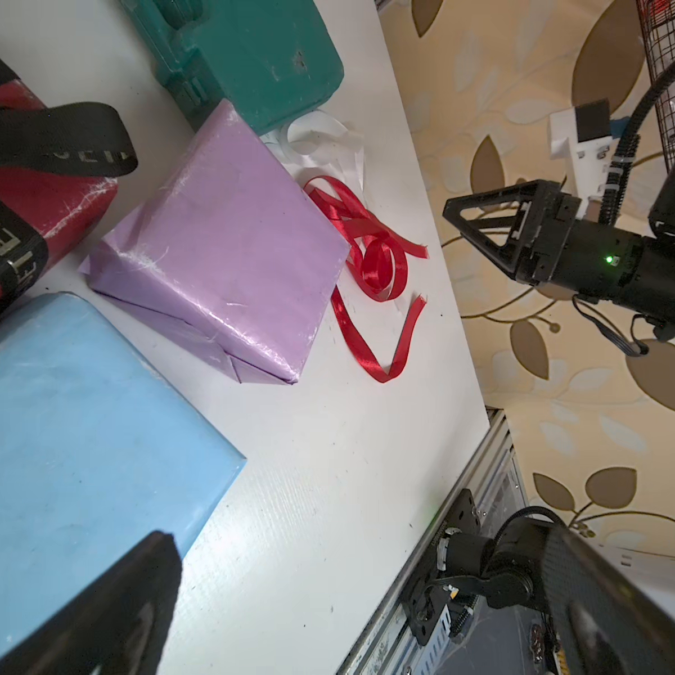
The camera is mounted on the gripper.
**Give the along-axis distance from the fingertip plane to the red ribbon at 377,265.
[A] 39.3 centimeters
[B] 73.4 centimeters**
[A]

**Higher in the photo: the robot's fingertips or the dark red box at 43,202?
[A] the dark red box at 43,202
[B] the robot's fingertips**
[A]

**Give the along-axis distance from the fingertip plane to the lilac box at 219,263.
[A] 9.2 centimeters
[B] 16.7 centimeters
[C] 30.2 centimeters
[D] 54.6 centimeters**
[B]

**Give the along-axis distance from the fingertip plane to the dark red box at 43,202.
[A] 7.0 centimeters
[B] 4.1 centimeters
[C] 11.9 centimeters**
[C]

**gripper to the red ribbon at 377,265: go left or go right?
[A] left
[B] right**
[B]

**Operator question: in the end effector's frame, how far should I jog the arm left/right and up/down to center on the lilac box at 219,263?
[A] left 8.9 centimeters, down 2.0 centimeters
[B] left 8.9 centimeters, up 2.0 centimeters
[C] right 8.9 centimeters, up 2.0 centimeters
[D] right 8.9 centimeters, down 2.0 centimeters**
[B]

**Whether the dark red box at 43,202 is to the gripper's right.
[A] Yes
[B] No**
[B]

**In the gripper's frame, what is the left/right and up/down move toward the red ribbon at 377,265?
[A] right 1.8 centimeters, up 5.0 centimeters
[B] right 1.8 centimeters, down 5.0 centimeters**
[B]

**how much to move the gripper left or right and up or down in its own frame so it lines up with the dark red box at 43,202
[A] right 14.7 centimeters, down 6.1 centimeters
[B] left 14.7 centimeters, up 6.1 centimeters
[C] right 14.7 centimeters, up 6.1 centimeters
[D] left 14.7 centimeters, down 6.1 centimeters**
[B]

